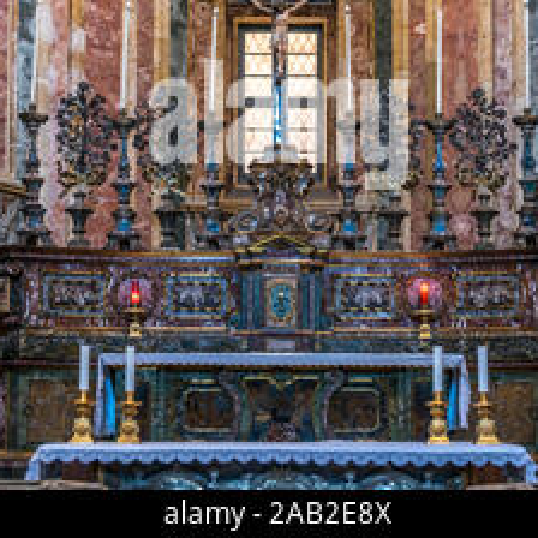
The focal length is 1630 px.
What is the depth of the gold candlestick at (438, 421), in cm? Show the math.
Endpoints: (438, 392), (438, 444)
Real span: about 28.8 cm
Span in pixels = 444 - 392 = 52 px
Distance from the camera = focal length * real span / span in pixels = 1630 * 28.8 / 52 = 902.8 cm
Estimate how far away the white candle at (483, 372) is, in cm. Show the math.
Endpoints: (483, 345), (482, 392)
Real span: about 26.4 cm
Span in pixels = sqrt((483 - 482)^2 + (392 - 345)^2) = 47 px
Distance from the camera = focal length * real span / span in pixels = 1630 * 26.4 / 47 = 915.6 cm
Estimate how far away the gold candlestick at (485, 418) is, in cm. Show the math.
Endpoints: (487, 392), (487, 444)
Real span: about 28.8 cm
Span in pixels = 444 - 392 = 52 px
Distance from the camera = focal length * real span / span in pixels = 1630 * 28.8 / 52 = 902.8 cm
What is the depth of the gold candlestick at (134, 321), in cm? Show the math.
Endpoints: (135, 306), (134, 341)
Real span: about 23.4 cm
Span in pixels = sqrt((135 - 134)^2 + (341 - 306)^2) = 35 px
Distance from the camera = focal length * real span / span in pixels = 1630 * 23.4 / 35 = 1089.8 cm
